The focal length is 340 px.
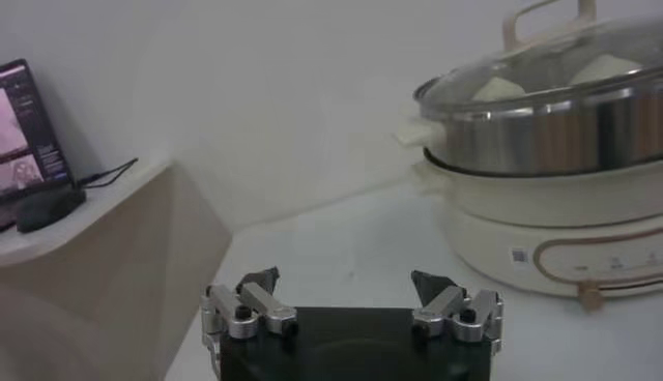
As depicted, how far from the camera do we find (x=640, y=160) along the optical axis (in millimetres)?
262

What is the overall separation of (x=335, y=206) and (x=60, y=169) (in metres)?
0.556

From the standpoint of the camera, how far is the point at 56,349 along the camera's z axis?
911mm

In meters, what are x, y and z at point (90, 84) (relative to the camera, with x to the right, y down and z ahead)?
(-0.479, -0.212, 0.665)

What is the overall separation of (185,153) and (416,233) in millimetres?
498

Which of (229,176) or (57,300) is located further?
(57,300)

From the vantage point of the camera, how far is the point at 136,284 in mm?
837

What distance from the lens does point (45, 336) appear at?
0.895 meters

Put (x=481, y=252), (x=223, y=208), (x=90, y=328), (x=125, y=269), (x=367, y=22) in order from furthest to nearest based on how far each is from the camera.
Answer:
(x=90, y=328) → (x=125, y=269) → (x=223, y=208) → (x=367, y=22) → (x=481, y=252)

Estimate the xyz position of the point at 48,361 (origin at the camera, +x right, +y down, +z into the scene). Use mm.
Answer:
(-782, 466, 926)

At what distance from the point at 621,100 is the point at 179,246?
2.690 feet

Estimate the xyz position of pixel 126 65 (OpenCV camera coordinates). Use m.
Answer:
(-0.398, -0.243, 0.652)

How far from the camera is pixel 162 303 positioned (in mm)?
858

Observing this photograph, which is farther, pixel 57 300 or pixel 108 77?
pixel 57 300

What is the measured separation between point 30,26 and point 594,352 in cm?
97.1

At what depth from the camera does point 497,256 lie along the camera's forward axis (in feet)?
1.230

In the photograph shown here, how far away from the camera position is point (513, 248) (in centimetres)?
35.5

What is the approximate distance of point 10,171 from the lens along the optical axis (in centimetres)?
68.1

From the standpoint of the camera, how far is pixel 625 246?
30.2 cm

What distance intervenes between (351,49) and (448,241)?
1.285 ft

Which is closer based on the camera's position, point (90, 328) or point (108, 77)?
point (108, 77)

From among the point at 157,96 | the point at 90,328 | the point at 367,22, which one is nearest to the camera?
the point at 367,22

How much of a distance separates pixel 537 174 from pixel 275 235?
0.504 meters
